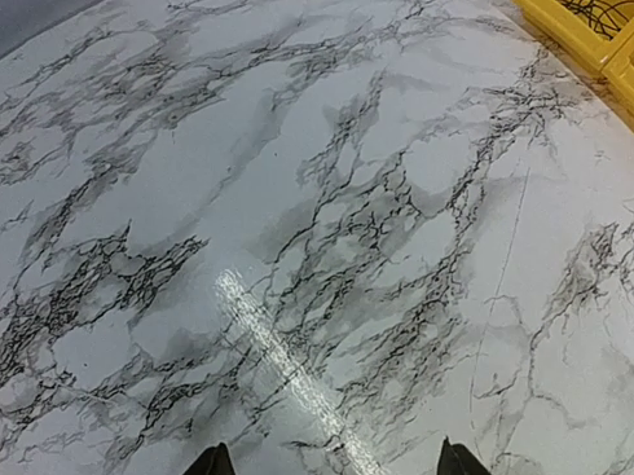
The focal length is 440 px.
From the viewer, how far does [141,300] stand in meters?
0.256

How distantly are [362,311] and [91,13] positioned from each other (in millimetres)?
401

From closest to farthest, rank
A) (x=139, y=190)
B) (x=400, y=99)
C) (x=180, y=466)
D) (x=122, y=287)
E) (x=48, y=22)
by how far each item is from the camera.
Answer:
1. (x=180, y=466)
2. (x=122, y=287)
3. (x=139, y=190)
4. (x=400, y=99)
5. (x=48, y=22)

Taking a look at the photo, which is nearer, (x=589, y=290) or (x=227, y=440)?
(x=227, y=440)

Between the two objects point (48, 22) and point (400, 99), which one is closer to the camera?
point (400, 99)

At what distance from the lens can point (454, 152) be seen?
30.9 cm

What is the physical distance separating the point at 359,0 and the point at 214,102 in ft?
0.607

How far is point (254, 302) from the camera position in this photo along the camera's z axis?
10.16 inches

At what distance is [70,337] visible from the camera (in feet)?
0.799

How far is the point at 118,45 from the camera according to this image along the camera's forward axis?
0.352 meters

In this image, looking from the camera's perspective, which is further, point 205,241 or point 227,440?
point 205,241

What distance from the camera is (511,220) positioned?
0.940 ft

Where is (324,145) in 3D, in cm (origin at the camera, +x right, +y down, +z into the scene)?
(0.5, -6.5, 30.7)

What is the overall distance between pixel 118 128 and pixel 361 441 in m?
0.281

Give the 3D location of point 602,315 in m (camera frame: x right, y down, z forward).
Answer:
(0.199, 0.054, 0.258)

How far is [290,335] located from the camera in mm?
250

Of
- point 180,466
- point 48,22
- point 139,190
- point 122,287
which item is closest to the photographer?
point 180,466

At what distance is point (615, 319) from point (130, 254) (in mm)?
337

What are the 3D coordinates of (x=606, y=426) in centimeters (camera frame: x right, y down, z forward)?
(19.0, 12.5, 22.5)

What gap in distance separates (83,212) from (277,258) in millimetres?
144

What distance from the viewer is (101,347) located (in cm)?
24.2

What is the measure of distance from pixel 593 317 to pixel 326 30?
32.0cm

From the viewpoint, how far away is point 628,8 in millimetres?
375
